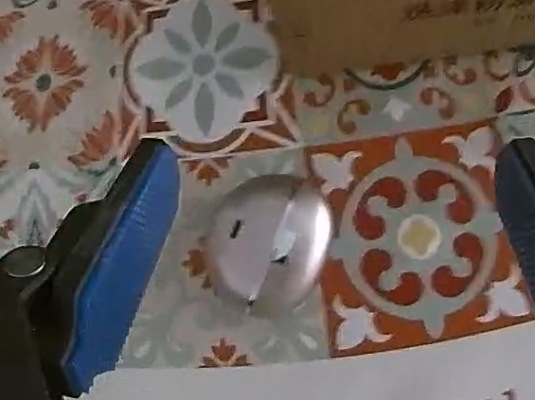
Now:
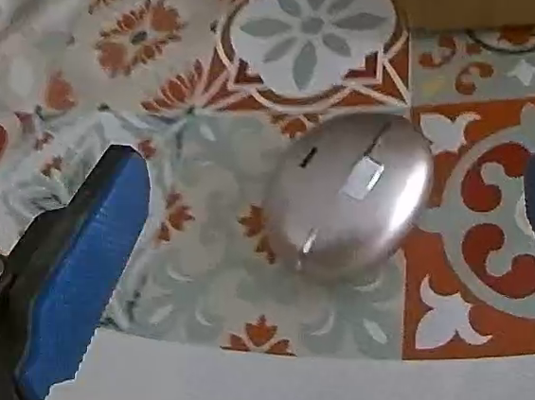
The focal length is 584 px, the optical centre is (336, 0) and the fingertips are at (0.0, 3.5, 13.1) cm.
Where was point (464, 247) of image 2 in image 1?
[362, 269]
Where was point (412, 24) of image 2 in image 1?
[296, 69]
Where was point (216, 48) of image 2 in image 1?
[121, 95]
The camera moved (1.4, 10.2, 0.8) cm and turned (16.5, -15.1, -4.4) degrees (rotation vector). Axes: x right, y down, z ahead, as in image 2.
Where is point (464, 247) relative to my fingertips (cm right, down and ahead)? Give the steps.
Same point in image 1: (362, 269)
Lens distortion: significant, but it mostly cancels in the depth
Without the rotation = (362, 269) rotated by (-16.5, 15.1, 4.4) degrees = (512, 543)
Disparity in y = 543 - 247 = 296 px
Pixels from centre = 543 - 0 = 543 px
Depth = (focal length * move down - pixels from centre * move ahead) / disparity = (584 * 10.2 - 543 * 0.8) / 296 = (5956.8 - 434.4) / 296 = 5522.4 / 296 = 18.7 cm
Right of the camera: about 4.5 cm
Down from the camera: about 8.6 cm
Offset = (right, down, depth) - fingertips = (4.5, 8.6, 18.7) - (0.0, 3.5, 13.1) = (4.5, 5.1, 5.6) cm
Between the fingers? no
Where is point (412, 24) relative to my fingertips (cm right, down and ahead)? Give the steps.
Same point in image 1: (296, 69)
Lens distortion: small
Without the rotation = (296, 69) rotated by (-16.5, 15.1, 4.4) degrees = (443, 257)
Disparity in y = 257 - 24 = 233 px
Pixels from centre = 257 - 0 = 257 px
Depth = (focal length * move down - pixels from centre * move ahead) / disparity = (584 * 10.2 - 257 * 0.8) / 233 = (5956.8 - 205.6) / 233 = 5751.2 / 233 = 24.7 cm
Right of the camera = (x - centre x) * depth / focal length = (412 - 336) * 24.7 / 584 = 3.2 cm
Down from the camera = (y - centre y) * depth / focal length = (24 - 0) * 24.7 / 584 = 1.0 cm
Offset = (right, down, depth) - fingertips = (3.2, 1.0, 24.7) - (0.0, 3.5, 13.1) = (3.2, -2.5, 11.6) cm
Between the fingers? no
